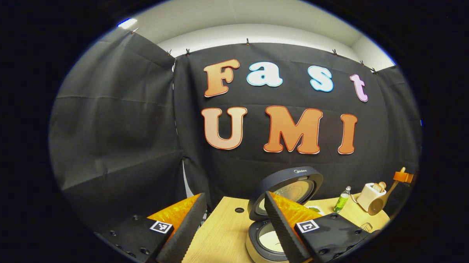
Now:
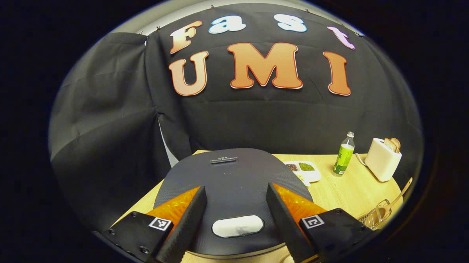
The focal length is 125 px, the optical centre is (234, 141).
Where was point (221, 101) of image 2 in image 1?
[253, 160]
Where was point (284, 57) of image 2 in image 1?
[311, 124]
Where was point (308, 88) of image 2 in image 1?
[323, 151]
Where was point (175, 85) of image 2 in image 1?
[207, 135]
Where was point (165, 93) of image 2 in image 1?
[192, 136]
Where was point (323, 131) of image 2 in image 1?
[328, 183]
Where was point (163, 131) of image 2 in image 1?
[186, 173]
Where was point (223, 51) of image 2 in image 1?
[260, 110]
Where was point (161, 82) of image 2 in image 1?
[188, 123]
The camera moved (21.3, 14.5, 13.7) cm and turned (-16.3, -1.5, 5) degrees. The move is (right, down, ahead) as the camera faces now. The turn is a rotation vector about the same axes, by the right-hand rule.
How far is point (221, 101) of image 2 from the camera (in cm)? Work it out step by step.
Match in image 1: (253, 160)
Lens distortion: too large to triangulate
Depth by eye: about 65.1 cm
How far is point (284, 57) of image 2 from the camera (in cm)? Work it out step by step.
Match in image 1: (311, 124)
Lens distortion: too large to triangulate
Depth by eye: about 44.3 cm
